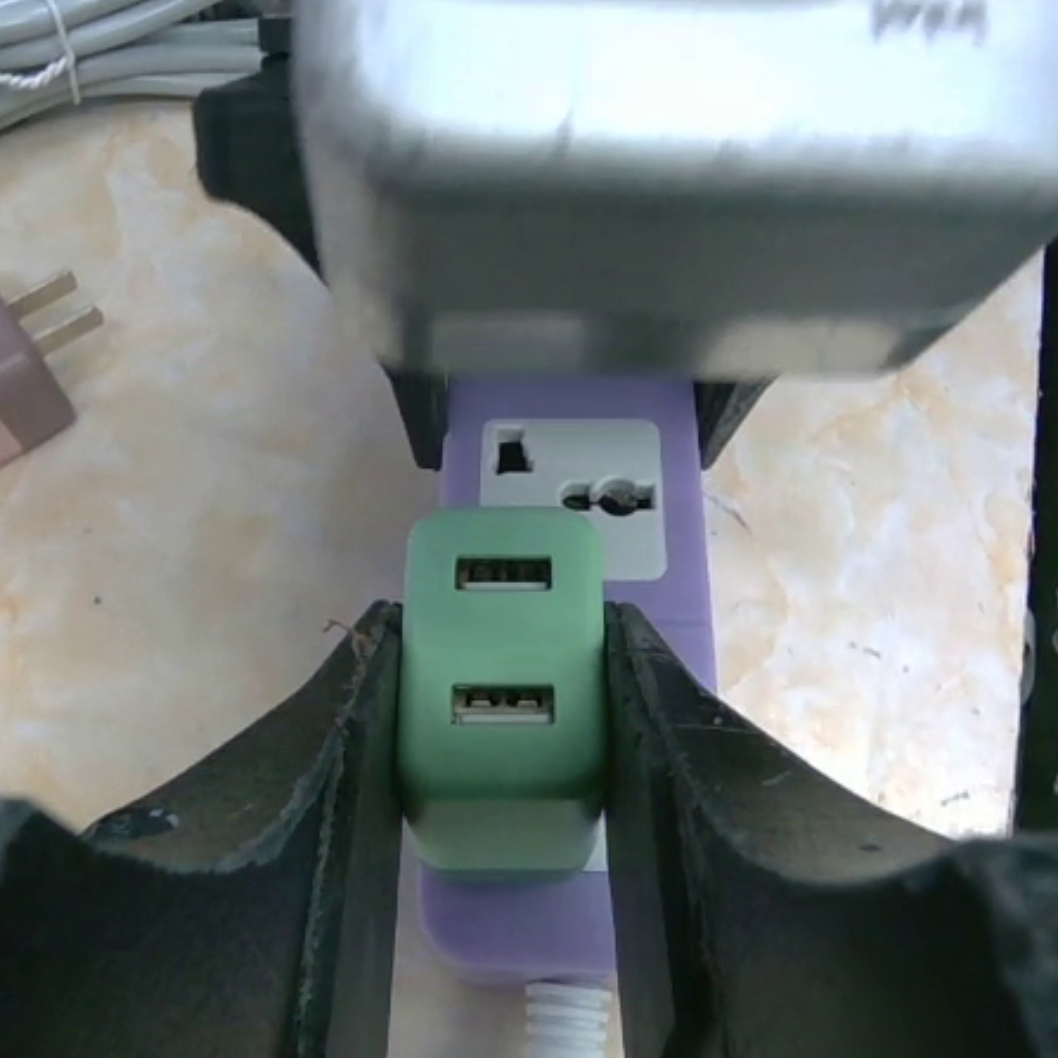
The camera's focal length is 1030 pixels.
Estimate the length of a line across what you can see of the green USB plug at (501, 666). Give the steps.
True size ~ 5.1 cm
Endpoints: (501, 507), (501, 876)
Apparent size = 876 - 507 = 369 px
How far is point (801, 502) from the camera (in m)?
0.23
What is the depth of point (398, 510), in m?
0.22
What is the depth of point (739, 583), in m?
0.22
